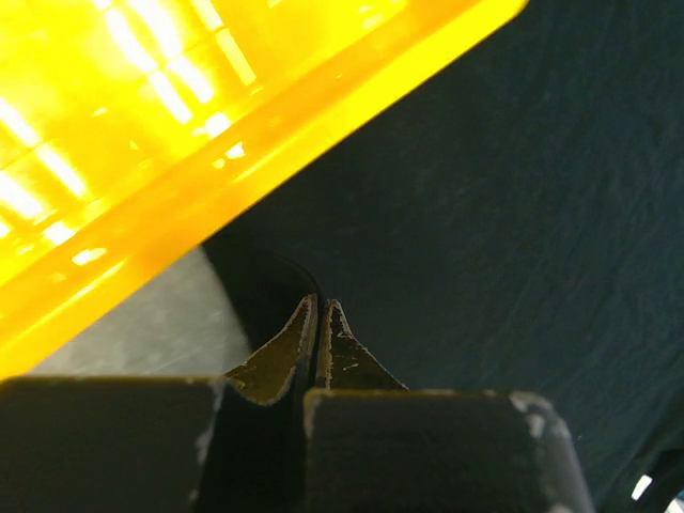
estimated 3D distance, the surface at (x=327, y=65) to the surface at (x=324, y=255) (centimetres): 9.2
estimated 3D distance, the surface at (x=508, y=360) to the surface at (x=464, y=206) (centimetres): 14.2
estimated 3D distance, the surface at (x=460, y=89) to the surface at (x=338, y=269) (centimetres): 11.9
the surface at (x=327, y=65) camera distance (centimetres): 18.4
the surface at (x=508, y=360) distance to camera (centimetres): 32.4
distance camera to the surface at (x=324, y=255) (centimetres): 22.2
